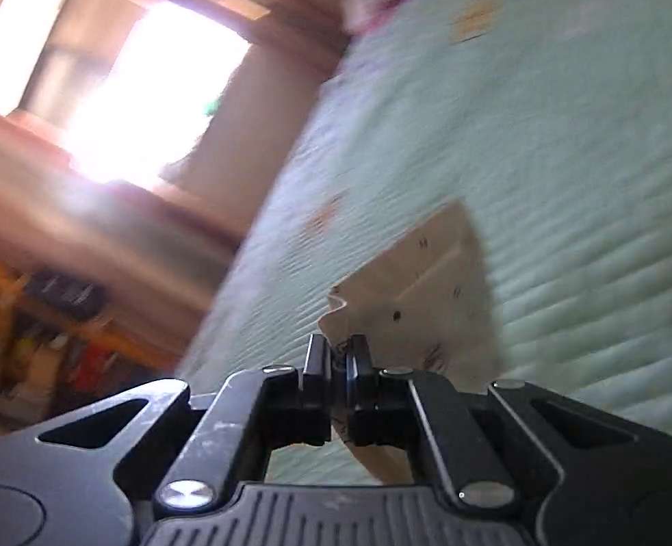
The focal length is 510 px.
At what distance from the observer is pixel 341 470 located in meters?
0.369

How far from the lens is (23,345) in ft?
7.942

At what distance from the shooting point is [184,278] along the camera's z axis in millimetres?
2587

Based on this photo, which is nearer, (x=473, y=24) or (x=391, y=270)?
(x=391, y=270)

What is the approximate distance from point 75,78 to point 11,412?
2152 mm

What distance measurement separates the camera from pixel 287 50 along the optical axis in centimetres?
232.3

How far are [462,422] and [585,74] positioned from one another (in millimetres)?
291

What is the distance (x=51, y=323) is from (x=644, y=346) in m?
2.764

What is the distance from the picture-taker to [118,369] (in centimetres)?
245.6

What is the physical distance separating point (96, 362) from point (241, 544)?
2712mm

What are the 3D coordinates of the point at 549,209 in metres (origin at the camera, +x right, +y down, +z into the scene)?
(0.123, -0.035, 0.275)

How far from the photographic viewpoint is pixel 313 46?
7.644ft

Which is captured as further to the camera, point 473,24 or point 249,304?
point 249,304

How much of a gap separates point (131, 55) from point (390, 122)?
2.710m

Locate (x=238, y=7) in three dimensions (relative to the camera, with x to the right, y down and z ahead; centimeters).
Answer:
(-48.5, -129.2, 223.1)

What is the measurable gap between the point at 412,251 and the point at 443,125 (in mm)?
372

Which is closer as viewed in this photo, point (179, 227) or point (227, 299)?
point (227, 299)

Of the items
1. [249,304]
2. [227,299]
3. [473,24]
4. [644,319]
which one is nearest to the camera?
[644,319]

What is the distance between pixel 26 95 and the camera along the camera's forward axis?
9.295 feet

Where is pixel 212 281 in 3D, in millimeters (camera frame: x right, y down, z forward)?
(-645, 49, 2624)

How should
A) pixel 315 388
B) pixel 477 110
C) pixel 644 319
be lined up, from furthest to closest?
pixel 477 110, pixel 644 319, pixel 315 388

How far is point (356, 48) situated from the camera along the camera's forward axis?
1.393 m

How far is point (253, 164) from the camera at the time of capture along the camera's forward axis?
258.0 centimetres
